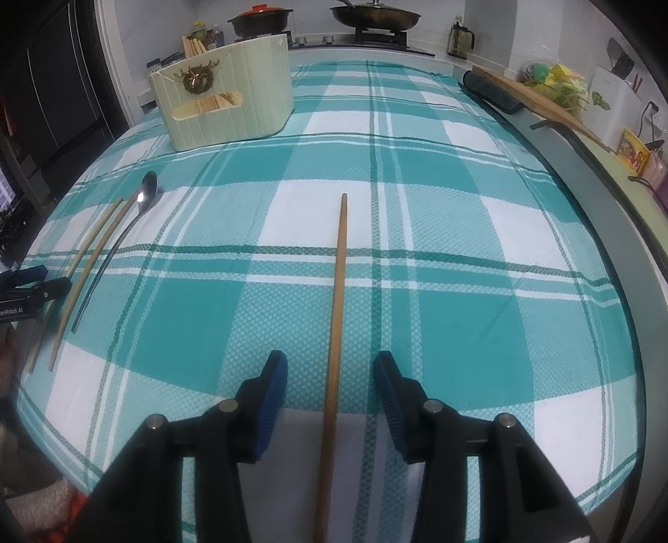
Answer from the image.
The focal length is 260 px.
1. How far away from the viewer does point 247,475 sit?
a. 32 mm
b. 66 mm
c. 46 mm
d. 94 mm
d
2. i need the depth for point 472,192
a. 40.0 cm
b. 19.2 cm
b
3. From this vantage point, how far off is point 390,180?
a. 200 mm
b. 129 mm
a
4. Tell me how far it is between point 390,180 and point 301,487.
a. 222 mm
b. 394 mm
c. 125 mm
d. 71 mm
a
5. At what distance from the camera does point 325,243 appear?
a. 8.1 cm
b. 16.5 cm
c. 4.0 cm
b
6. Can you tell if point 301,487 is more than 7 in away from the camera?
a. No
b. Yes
a
